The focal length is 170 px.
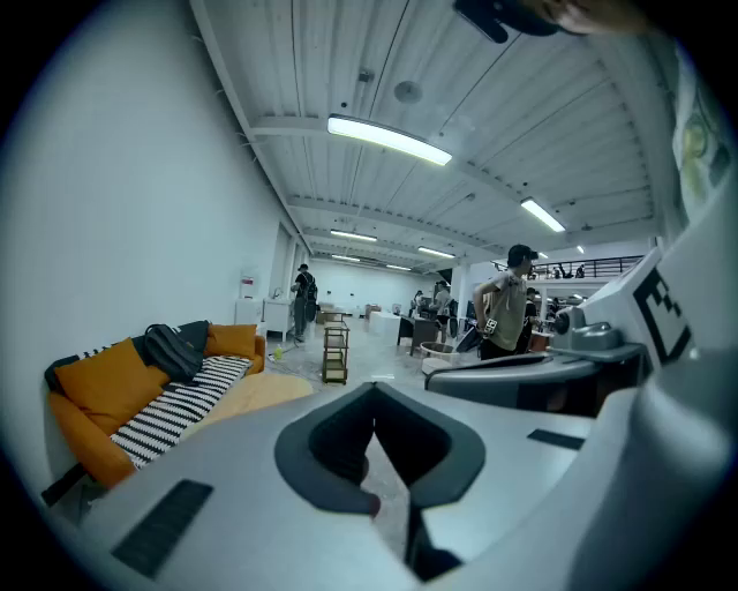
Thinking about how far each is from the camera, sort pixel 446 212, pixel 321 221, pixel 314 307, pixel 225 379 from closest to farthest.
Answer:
pixel 225 379 → pixel 446 212 → pixel 314 307 → pixel 321 221

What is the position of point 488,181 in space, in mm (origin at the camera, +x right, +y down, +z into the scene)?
(1532, -1471, 1722)

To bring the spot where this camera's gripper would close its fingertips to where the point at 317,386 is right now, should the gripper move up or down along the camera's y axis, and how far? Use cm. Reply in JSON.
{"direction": "down", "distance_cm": 96.8}

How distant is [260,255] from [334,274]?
8.142ft

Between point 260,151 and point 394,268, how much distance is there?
431.6 cm

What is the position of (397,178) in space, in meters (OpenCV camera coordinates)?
(0.435, -1.787, 2.310)

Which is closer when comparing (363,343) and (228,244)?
(228,244)

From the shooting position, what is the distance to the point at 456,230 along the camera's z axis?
12.146 ft

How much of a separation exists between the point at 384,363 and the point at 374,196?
9.725 ft

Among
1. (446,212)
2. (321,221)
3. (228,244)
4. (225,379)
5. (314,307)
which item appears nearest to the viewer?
(225,379)

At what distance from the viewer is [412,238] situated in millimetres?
4615

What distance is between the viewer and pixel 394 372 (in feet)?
8.343

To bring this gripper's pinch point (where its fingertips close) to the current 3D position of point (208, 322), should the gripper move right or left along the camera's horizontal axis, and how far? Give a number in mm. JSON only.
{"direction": "left", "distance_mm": 1645}

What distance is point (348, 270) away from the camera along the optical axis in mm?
5060

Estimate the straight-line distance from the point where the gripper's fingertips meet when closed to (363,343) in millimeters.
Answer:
3996

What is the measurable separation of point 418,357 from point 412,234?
306.2 cm

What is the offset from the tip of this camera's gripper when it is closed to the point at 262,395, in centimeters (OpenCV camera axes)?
(-62.1, 51.8, 72.7)

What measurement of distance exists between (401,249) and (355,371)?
141.22 inches

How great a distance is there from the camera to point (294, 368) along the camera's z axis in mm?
2143

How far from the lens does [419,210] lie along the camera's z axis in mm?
3167

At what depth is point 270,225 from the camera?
114.58 inches

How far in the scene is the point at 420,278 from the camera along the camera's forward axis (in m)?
5.225

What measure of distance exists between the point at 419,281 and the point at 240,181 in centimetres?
486.6

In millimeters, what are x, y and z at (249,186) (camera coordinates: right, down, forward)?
(-1617, -1506, 1864)

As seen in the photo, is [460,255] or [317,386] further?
[460,255]

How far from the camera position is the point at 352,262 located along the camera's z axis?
506.5 centimetres

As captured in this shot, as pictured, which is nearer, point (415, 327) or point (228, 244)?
point (228, 244)
